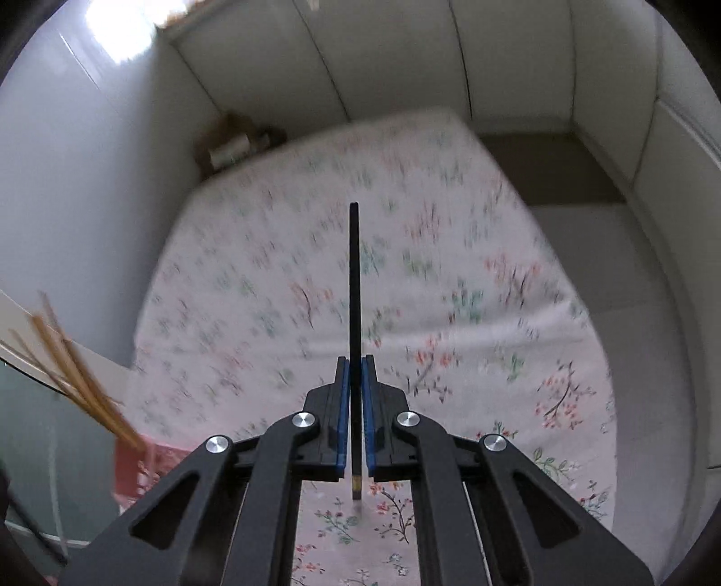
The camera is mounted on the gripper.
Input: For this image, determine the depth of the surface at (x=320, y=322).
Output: 0.264 metres
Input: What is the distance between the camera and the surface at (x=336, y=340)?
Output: 0.250 metres
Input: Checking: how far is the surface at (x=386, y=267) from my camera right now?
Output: 0.269 metres
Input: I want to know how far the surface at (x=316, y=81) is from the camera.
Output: 0.644 metres
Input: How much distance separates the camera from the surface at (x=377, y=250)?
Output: 0.282 metres
